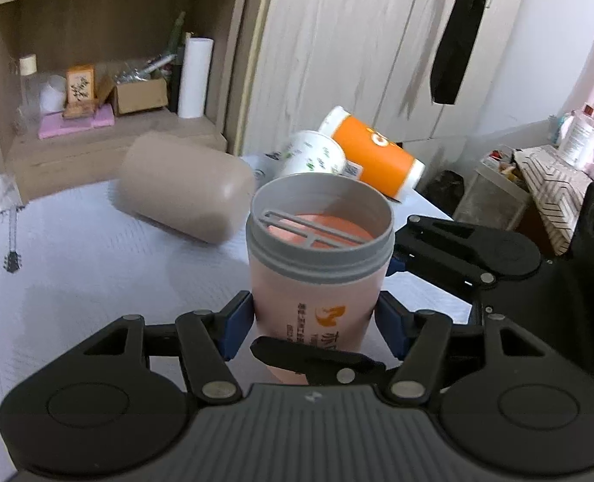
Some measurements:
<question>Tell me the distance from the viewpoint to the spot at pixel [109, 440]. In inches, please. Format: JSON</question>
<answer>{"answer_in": 1.7}</answer>
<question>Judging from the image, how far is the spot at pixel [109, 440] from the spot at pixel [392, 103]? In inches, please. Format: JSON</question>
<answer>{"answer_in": 35.9}</answer>
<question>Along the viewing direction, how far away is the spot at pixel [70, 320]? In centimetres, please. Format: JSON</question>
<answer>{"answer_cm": 18.5}</answer>
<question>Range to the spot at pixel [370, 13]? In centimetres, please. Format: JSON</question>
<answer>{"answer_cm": 55.7}</answer>
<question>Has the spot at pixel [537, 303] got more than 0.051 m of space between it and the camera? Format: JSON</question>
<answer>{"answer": true}</answer>
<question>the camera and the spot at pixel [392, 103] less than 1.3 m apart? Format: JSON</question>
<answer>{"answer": true}</answer>
